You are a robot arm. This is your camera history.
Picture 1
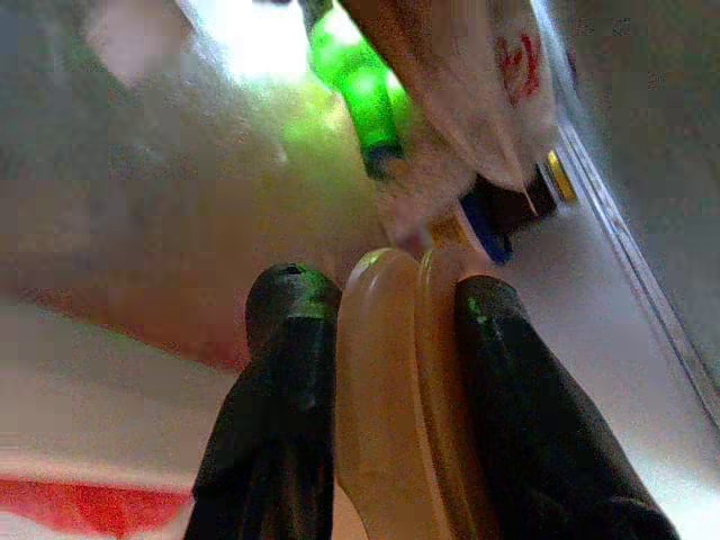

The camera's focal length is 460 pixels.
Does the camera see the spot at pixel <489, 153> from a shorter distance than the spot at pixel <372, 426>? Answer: No
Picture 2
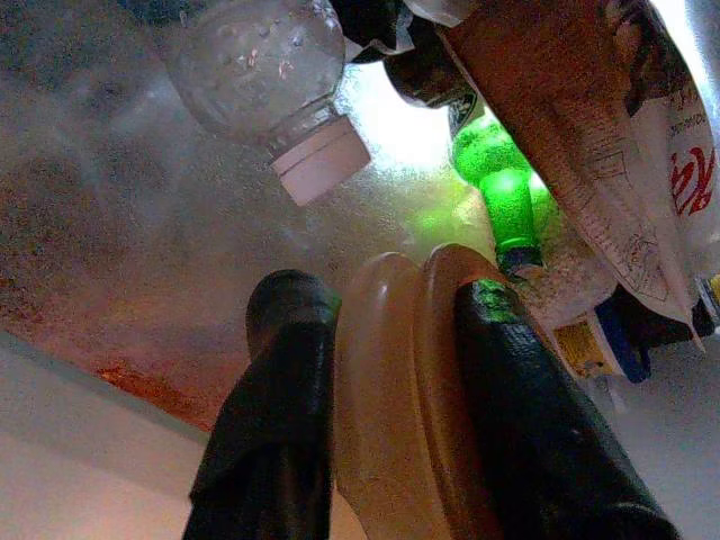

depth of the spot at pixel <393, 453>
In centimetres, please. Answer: 6.4 centimeters
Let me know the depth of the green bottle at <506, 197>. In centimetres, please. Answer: 32.6 centimeters
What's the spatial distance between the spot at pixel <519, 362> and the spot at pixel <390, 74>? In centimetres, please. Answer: 24.5 centimeters
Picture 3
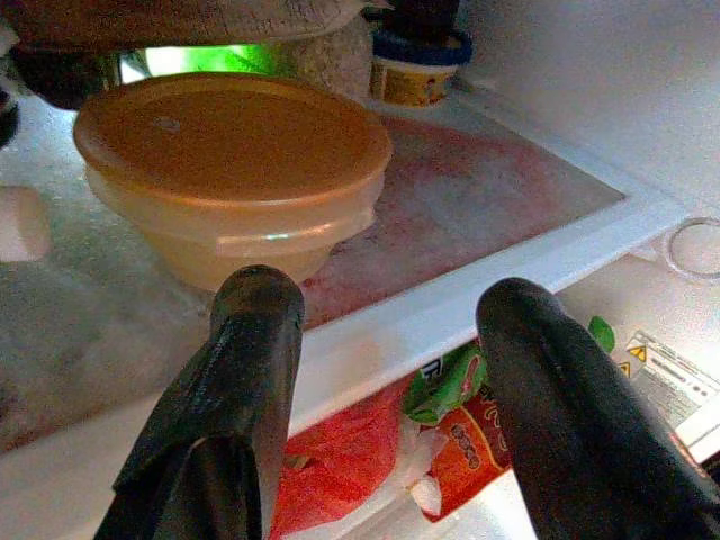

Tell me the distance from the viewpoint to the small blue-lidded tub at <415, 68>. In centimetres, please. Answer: 39.8 centimeters
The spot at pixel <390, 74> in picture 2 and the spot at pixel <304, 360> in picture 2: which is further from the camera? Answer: The spot at pixel <390, 74> in picture 2
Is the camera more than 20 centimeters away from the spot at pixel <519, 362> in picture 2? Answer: No
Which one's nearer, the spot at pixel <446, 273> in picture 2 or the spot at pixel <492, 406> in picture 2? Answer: The spot at pixel <492, 406> in picture 2
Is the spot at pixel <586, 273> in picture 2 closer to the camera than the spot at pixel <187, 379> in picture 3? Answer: No
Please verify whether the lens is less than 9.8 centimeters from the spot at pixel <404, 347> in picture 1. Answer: Yes
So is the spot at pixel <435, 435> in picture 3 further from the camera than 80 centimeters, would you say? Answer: No
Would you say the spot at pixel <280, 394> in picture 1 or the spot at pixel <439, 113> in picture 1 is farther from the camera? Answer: The spot at pixel <439, 113> in picture 1
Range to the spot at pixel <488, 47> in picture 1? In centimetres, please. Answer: 25.5 centimeters
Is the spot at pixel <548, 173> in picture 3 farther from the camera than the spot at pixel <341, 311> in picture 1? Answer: Yes
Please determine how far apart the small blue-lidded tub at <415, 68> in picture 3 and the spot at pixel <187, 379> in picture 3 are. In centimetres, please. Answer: 39.0 centimeters
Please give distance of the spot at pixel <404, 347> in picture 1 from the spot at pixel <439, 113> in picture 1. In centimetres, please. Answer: 21.9 centimeters
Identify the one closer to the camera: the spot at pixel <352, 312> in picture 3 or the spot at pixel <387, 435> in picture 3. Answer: The spot at pixel <352, 312> in picture 3
